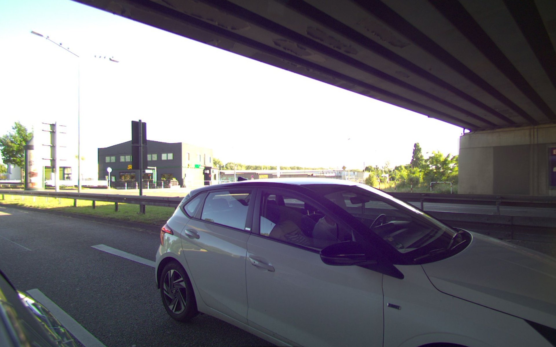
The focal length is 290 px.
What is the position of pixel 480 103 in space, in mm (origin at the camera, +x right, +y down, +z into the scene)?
(11656, -3781, 16295)

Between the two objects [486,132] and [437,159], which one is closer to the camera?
[486,132]

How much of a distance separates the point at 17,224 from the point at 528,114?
28.8 meters

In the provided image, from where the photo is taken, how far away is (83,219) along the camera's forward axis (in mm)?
10766

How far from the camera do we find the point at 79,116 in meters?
19.1

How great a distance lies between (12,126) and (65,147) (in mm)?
31525

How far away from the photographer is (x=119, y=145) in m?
51.4

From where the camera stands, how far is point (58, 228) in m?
8.89

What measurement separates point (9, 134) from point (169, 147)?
912 inches

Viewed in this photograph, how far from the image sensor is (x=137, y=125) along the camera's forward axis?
11072 mm

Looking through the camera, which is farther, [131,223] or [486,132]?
[486,132]

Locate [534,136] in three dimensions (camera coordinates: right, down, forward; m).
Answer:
(17.09, -2.32, 18.94)

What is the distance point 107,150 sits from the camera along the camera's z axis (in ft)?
172

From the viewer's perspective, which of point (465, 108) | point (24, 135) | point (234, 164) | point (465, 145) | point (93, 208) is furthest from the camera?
point (234, 164)

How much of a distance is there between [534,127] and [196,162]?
45.3 m

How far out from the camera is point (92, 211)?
11837 mm

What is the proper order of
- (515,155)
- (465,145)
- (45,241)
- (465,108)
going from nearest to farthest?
(45,241) → (465,108) → (515,155) → (465,145)

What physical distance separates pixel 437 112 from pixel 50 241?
19092mm

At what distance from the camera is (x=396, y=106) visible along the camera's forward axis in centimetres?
1464

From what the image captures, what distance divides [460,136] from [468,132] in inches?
22.1

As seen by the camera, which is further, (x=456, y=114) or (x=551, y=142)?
(x=551, y=142)

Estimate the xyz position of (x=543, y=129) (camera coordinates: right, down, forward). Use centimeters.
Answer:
(1740, -271, 1861)

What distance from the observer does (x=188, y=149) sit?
49755 millimetres
